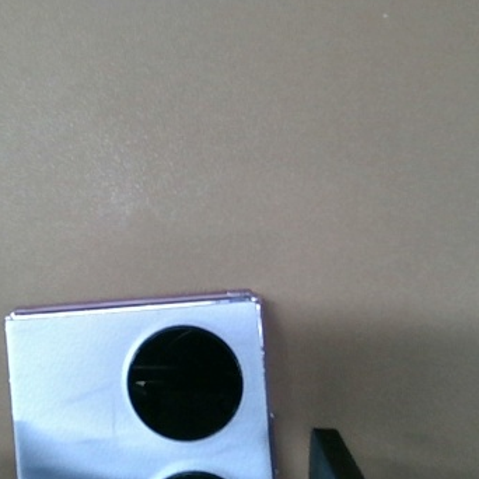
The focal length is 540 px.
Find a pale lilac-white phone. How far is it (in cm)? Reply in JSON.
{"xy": [140, 439], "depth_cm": 14.8}
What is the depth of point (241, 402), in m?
0.15
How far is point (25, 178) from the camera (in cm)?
17.5
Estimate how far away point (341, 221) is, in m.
0.16
